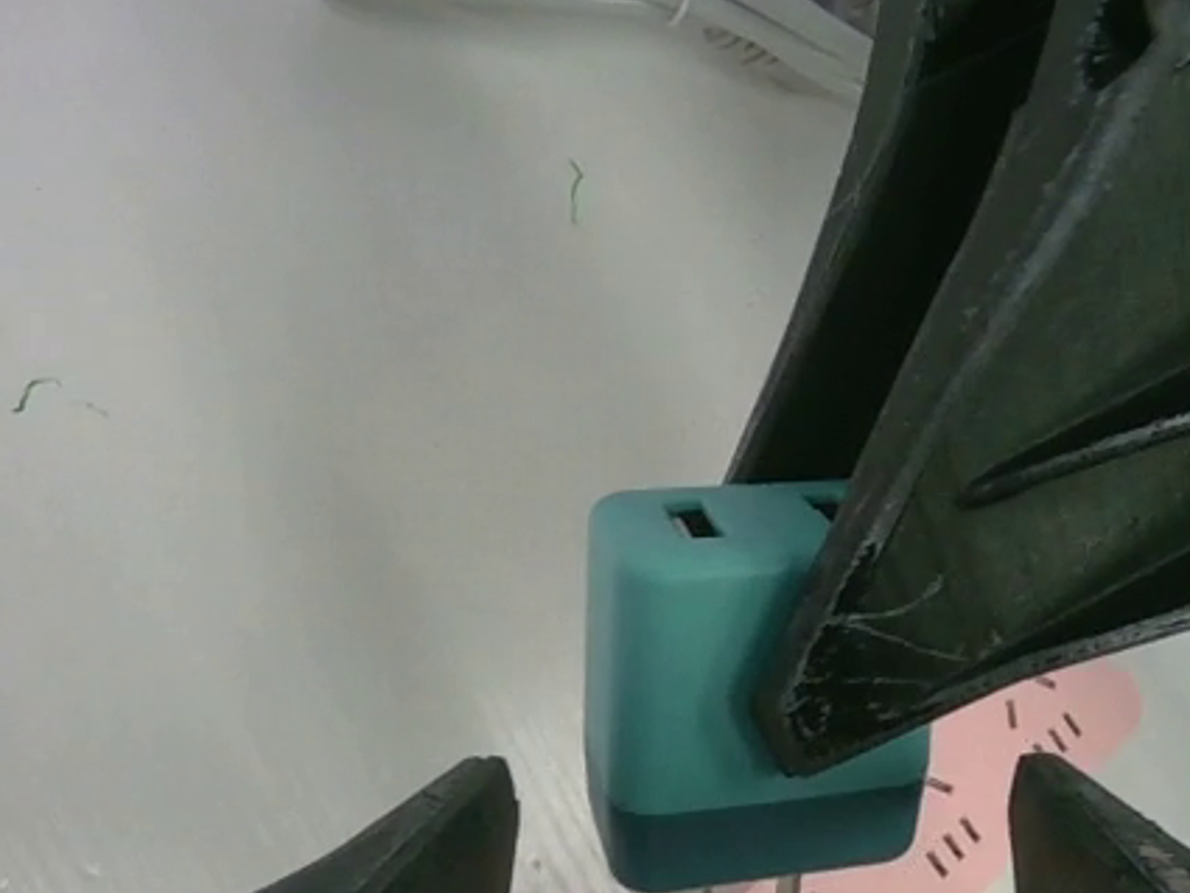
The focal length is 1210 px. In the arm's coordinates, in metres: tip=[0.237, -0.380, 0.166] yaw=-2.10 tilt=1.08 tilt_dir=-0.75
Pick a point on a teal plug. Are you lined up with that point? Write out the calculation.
Teal plug: at (704, 550)
Where the gripper would land if it went straight down: (762, 782)
Offset right in the image ≈ -0.013 m
Offset up in the image ≈ 0.025 m
Image right, in the arm's axes = (cos(yaw), sin(yaw)) = (cos(-2.10), sin(-2.10)) = (-0.505, -0.863)
Image up, in the arm's axes = (-sin(yaw), cos(yaw)) = (0.863, -0.505)
Move = offset right × image right + offset up × image up = -0.013 × (-0.505, -0.863) + 0.025 × (0.863, -0.505) = (0.028, -0.001) m
New position = tip + move = (0.237, -0.380) + (0.028, -0.001) = (0.265, -0.381) m
Length of the move = √(0.028² + (-0.001)²) = 0.028 m
Lined up (within 0.02 m)? 0.028 ≥ 0.02, so no
